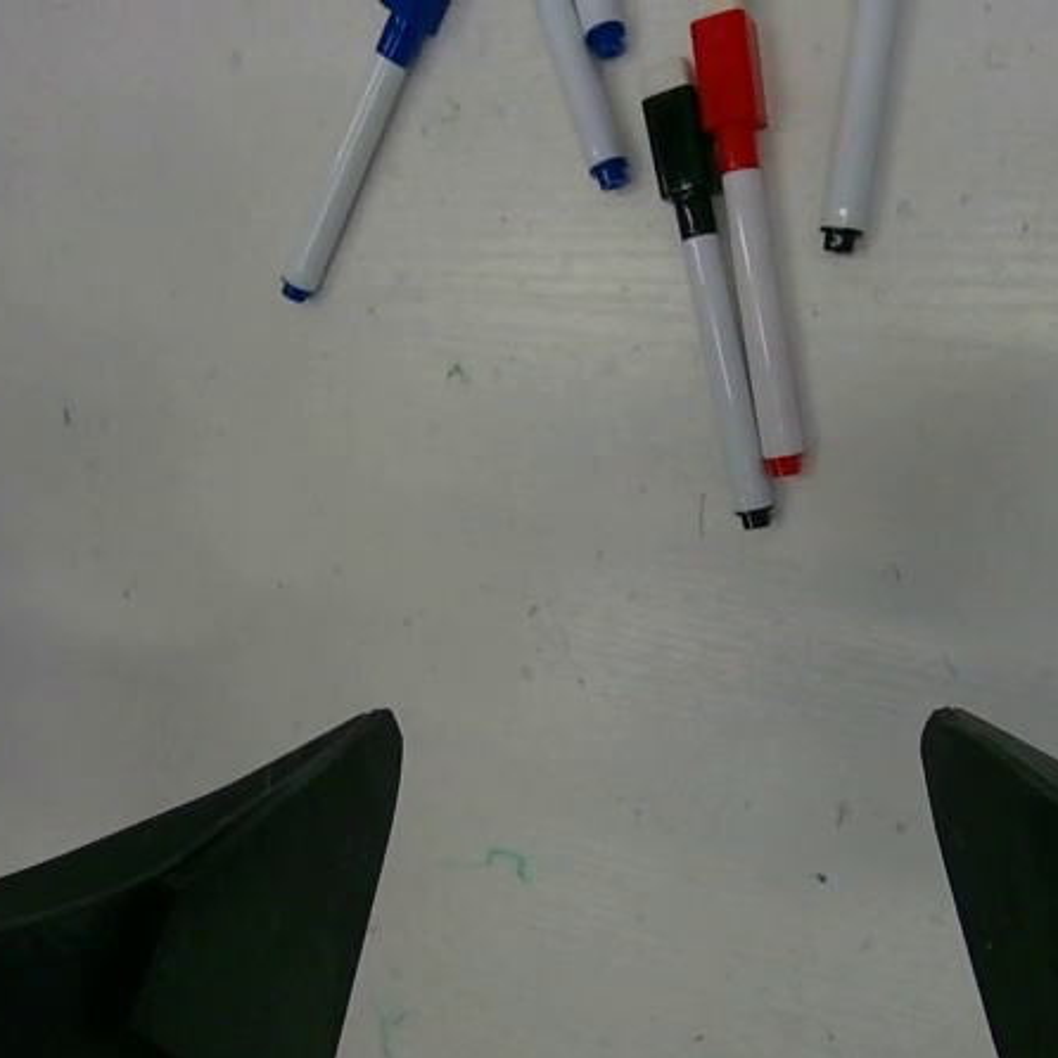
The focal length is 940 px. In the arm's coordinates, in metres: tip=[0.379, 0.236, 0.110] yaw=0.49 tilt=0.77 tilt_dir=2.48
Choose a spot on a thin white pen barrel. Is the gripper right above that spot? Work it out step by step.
Thin white pen barrel: at (326, 224)
Spot straight below the gripper: (804, 589)
Gap right in the picture ≈ -0.137 m
Gap up in the picture ≈ 0.097 m
Picture right, in the arm's axes = (cos(yaw), sin(yaw)) = (cos(0.49), sin(0.49)) = (0.882, 0.471)
Picture up, in the arm's axes = (-sin(yaw), cos(yaw)) = (-0.471, 0.882)
Move = gap right × picture right + gap up × picture up = -0.137 × (0.882, 0.471) + 0.097 × (-0.471, 0.882) = (-0.167, 0.021) m
Target = tip + move = (0.379, 0.236) + (-0.167, 0.021) = (0.212, 0.257) m
Distance to move = √((-0.167)² + 0.021²) = 0.168 m
Lined up (within 0.02 m)? 0.168 ≥ 0.02, so no
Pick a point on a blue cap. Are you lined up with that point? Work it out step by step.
Blue cap: at (610, 36)
Spot straight below the gripper: (804, 589)
Gap right in the picture ≈ -0.048 m
Gap up in the picture ≈ 0.133 m
Picture right, in the arm's axes = (cos(yaw), sin(yaw)) = (cos(0.49), sin(0.49)) = (0.882, 0.471)
Picture up, in the arm's axes = (-sin(yaw), cos(yaw)) = (-0.471, 0.882)
Move = gap right × picture right + gap up × picture up = -0.048 × (0.882, 0.471) + 0.133 × (-0.471, 0.882) = (-0.105, 0.095) m
Target = tip + move = (0.379, 0.236) + (-0.105, 0.095) = (0.274, 0.331) m
Distance to move = √((-0.105)² + 0.095²) = 0.142 m
Lined up (within 0.02 m)? 0.142 ≥ 0.02, so no
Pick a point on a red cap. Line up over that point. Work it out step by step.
Red cap: at (727, 48)
Spot straight below the gripper: (804, 589)
Gap right in the picture ≈ -0.017 m
Gap up in the picture ≈ 0.125 m
Picture right, in the arm's axes = (cos(yaw), sin(yaw)) = (cos(0.49), sin(0.49)) = (0.882, 0.471)
Picture up, in the arm's axes = (-sin(yaw), cos(yaw)) = (-0.471, 0.882)
Move = gap right × picture right + gap up × picture up = -0.017 × (0.882, 0.471) + 0.125 × (-0.471, 0.882) = (-0.074, 0.102) m
Target = tip + move = (0.379, 0.236) + (-0.074, 0.102) = (0.305, 0.338) m
Distance to move = √((-0.074)² + 0.102²) = 0.126 m
Lined up already (within 0.02 m)? 0.126 ≥ 0.02, so no
